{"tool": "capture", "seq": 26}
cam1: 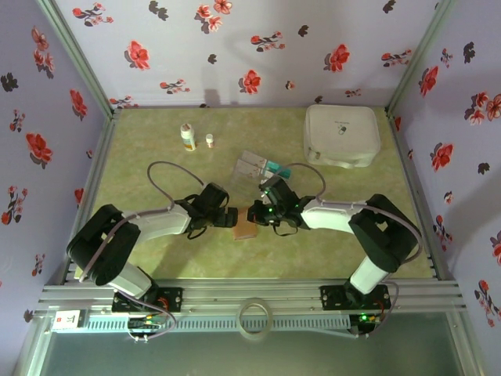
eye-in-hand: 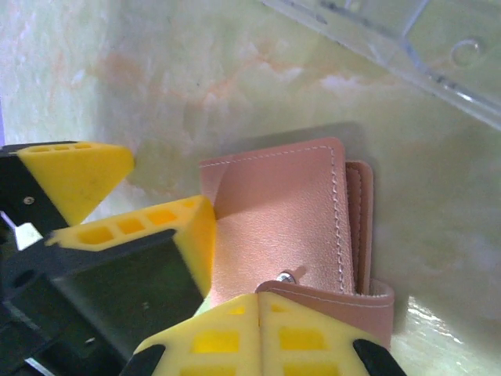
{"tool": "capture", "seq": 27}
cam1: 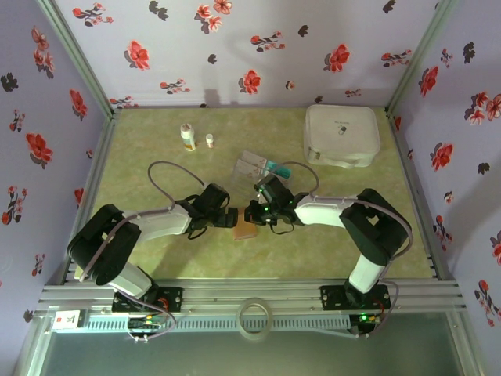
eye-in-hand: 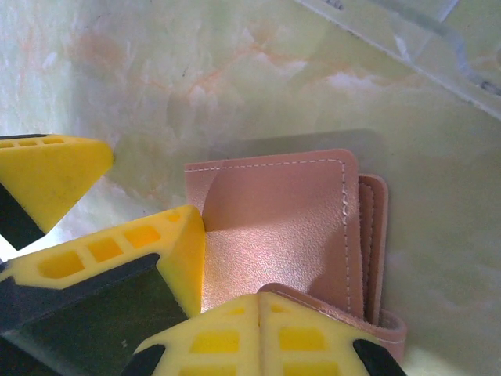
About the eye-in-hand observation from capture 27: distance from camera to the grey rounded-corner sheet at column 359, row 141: 4in
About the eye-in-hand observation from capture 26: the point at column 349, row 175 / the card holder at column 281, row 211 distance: 1in
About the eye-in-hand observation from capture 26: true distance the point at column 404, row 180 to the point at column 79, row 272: 4in
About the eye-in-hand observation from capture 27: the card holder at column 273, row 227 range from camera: 4in
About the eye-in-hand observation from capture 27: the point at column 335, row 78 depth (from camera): 4in
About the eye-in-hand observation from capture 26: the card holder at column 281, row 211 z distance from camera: 5in
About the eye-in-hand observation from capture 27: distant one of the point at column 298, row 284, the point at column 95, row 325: the point at column 298, row 284
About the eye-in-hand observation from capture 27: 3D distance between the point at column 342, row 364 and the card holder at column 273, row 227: 2in
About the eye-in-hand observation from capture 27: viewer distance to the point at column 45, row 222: 7in
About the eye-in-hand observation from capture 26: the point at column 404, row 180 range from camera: 4in
